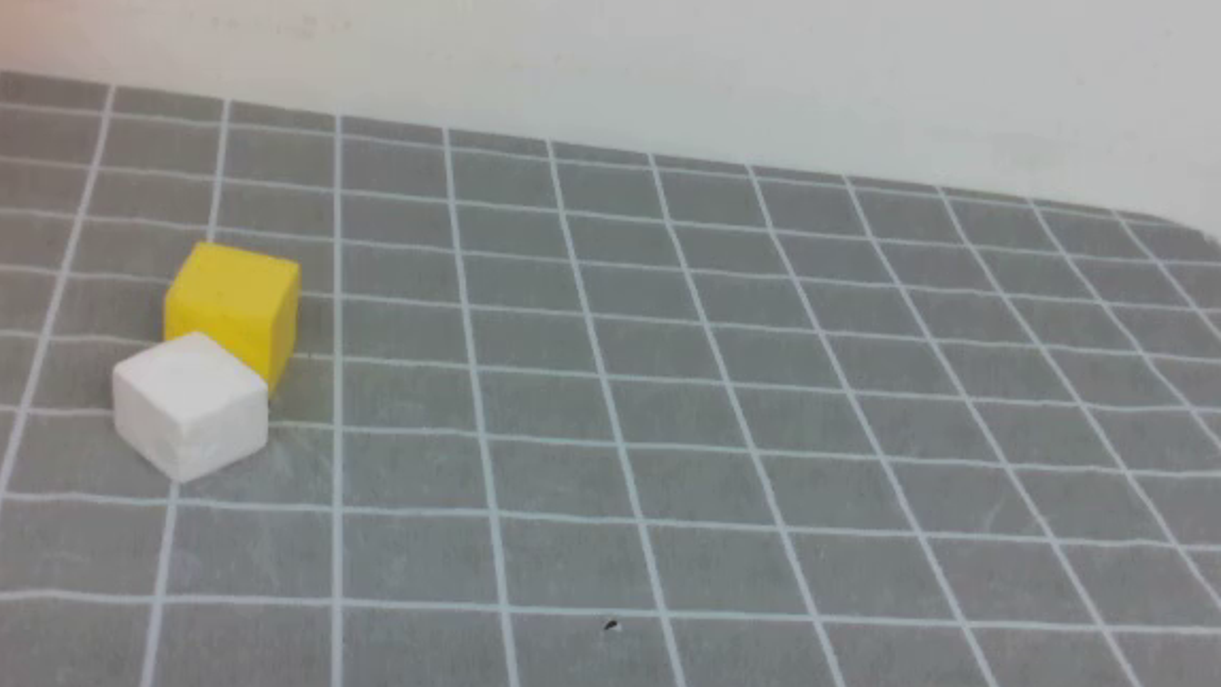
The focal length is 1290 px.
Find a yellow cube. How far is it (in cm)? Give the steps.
Location: (235, 296)
Endpoints: (177, 276), (295, 331)
Size in pixels = √((295 - 177)² + (331 - 276)²) = 130 px
True size ≈ 4.4 cm
Depth = focal length × true size / size in pixels = 1290 × 4.4 / 130 = 43.7 cm
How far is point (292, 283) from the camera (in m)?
0.439
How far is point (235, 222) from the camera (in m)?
0.522
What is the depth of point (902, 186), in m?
0.656
